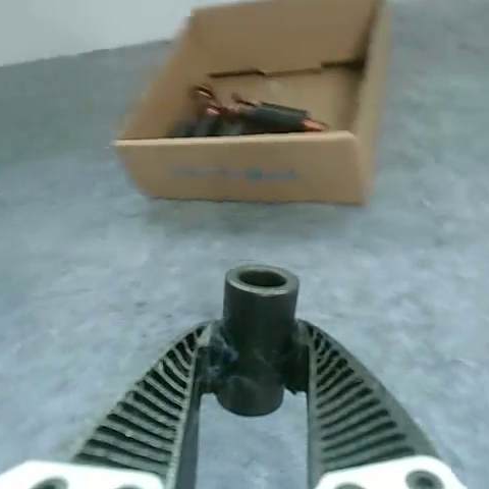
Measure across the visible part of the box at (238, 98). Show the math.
Actual span ≈ 16.1 cm
Edges: (142, 96), (380, 102)
Span in pixels = √((380 - 142)² + (102 - 96)²) = 238 px
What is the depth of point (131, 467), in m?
0.076
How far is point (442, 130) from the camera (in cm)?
29.1
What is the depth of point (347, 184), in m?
0.263
